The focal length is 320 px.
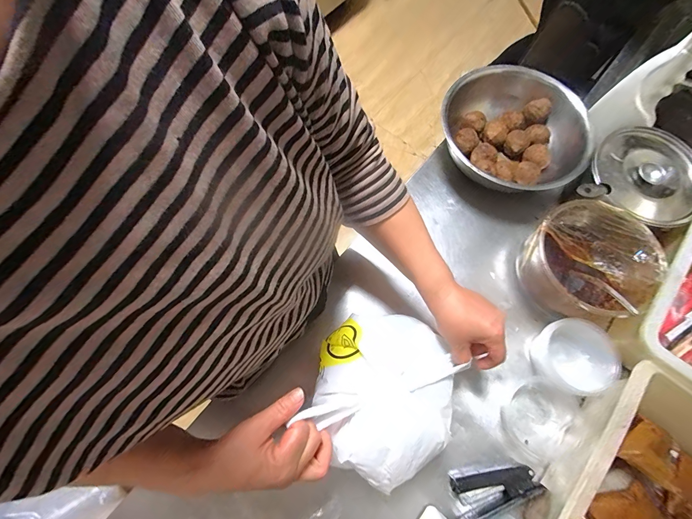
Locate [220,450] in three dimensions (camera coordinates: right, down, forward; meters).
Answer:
(-0.118, 0.179, 0.302)

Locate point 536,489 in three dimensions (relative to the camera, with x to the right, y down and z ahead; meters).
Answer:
(0.251, 0.303, 0.423)

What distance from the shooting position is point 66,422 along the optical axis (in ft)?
0.621

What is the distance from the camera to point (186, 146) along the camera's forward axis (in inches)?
6.71

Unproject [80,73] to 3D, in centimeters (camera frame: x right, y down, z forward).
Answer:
(-10.8, -7.5, 13.0)

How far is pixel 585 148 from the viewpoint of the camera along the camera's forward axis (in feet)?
1.840

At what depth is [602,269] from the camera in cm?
50.6

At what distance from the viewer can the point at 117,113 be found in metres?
0.141

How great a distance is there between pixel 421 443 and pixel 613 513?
289 millimetres

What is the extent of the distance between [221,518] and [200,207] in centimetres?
43.1

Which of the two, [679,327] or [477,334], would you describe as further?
[679,327]

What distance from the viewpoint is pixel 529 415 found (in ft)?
1.573

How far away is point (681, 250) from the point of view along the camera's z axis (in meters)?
0.488

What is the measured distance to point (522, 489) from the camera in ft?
1.391

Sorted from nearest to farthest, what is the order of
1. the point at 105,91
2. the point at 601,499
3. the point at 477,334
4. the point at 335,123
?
the point at 105,91 < the point at 335,123 < the point at 477,334 < the point at 601,499

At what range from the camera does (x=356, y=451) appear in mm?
353

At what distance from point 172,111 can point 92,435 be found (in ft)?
0.670

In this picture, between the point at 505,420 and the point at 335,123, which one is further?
the point at 505,420

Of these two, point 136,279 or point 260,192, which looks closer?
point 136,279

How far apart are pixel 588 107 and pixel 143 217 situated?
737 mm

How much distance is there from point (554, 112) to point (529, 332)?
418 millimetres

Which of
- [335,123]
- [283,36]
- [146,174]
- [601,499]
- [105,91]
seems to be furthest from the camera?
[601,499]

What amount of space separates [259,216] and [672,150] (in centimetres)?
69.1
